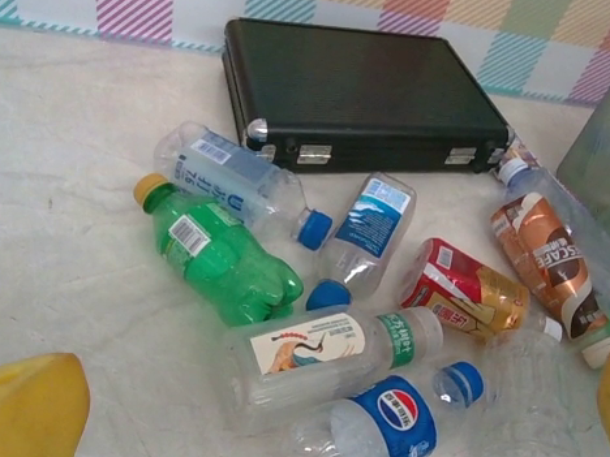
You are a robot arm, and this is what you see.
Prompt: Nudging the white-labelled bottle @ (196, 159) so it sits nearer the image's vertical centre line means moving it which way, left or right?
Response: right

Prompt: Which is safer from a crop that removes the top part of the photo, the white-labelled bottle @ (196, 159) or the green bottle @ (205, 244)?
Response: the green bottle

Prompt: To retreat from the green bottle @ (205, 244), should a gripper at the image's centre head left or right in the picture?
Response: right

